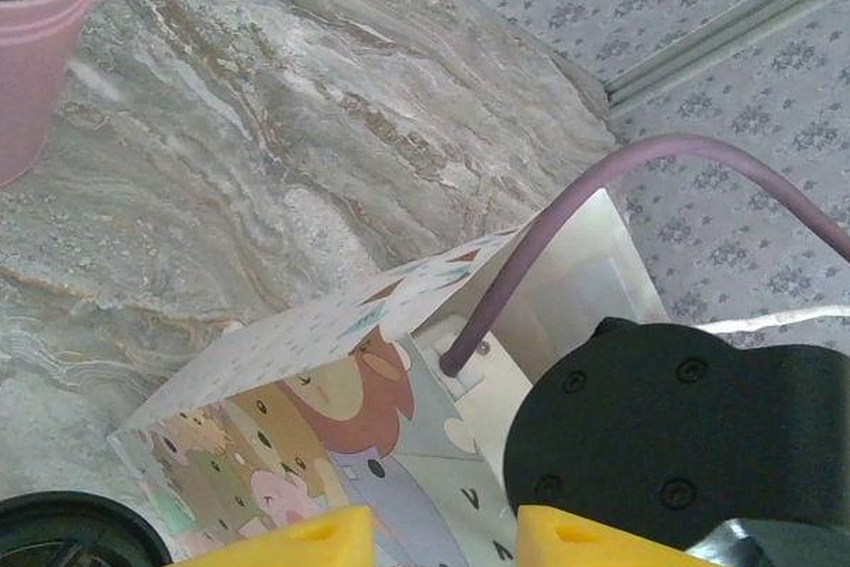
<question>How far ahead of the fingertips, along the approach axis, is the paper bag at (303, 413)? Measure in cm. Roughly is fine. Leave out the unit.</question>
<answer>8</answer>
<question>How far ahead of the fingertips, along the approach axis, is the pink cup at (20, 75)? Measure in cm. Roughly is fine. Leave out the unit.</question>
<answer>17</answer>
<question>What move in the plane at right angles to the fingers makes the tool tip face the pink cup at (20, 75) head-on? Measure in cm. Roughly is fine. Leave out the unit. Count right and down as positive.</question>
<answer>[-17, -7]</answer>
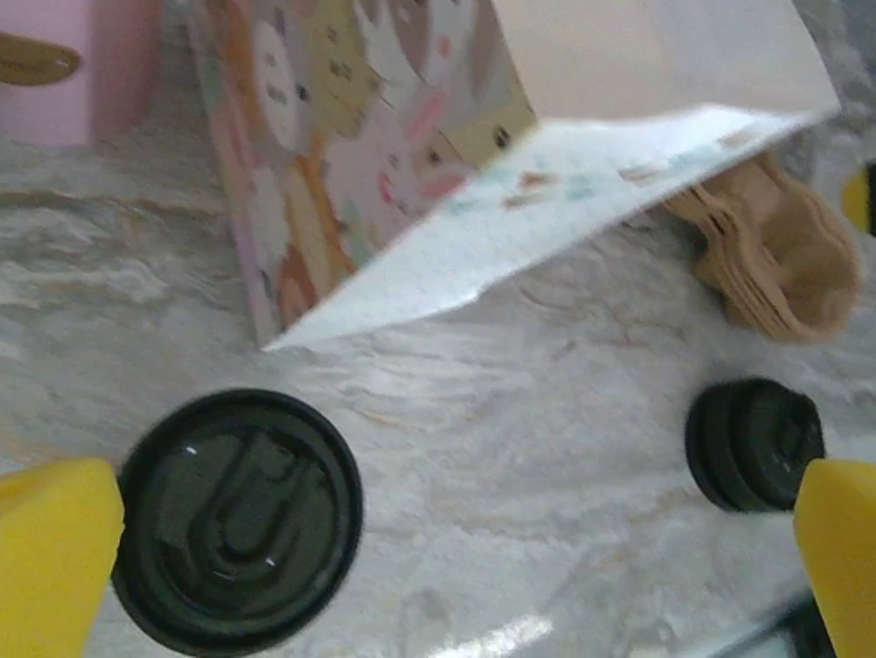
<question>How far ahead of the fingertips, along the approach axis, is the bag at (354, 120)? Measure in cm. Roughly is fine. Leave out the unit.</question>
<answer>14</answer>
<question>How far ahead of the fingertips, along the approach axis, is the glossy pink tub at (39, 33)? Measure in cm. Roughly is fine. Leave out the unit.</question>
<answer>20</answer>
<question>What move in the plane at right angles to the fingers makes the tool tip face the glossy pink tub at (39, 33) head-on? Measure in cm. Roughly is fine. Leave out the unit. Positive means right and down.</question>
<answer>[-16, -3]</answer>
